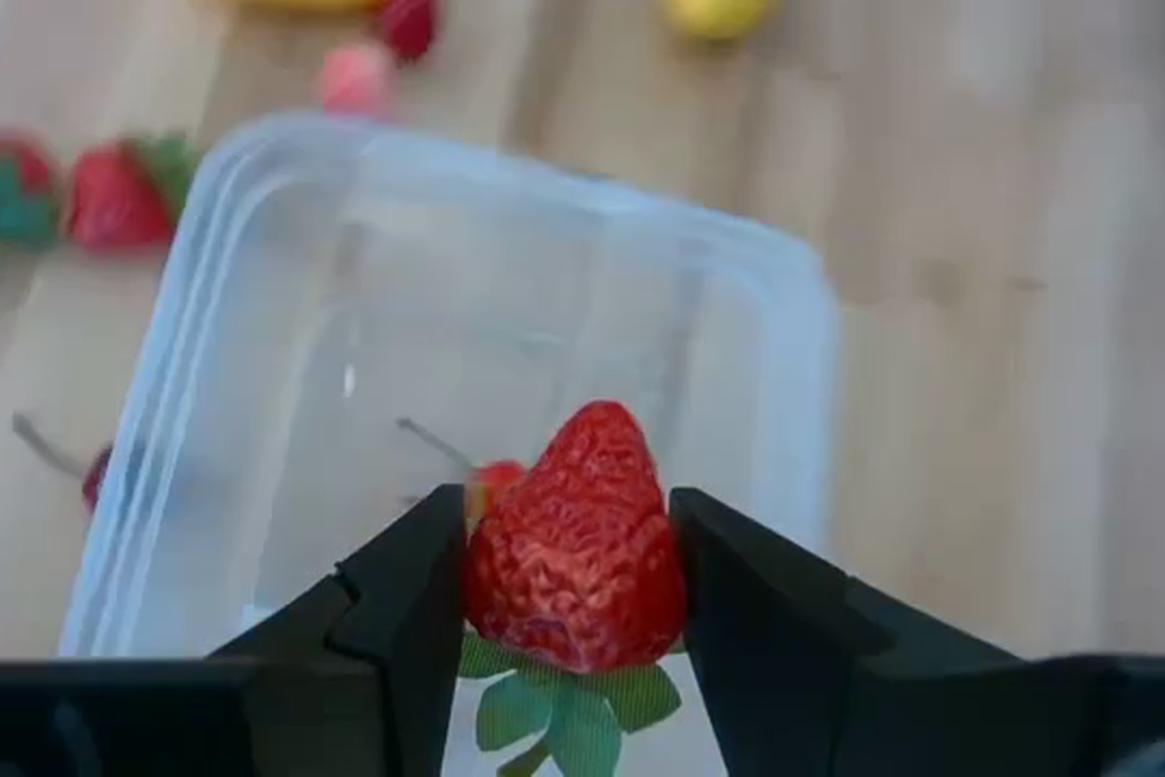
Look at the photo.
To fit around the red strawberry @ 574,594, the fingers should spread 0.027 meters.
